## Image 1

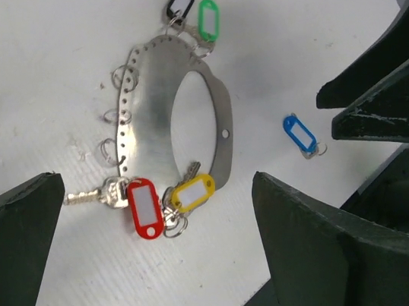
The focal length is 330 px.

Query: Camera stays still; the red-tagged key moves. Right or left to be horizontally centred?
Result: Right
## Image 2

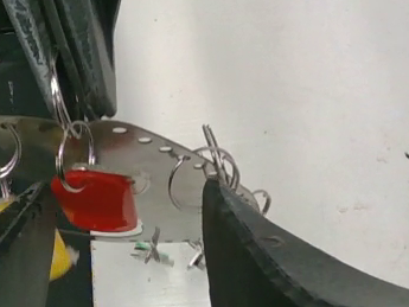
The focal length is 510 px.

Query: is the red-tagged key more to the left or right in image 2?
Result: Left
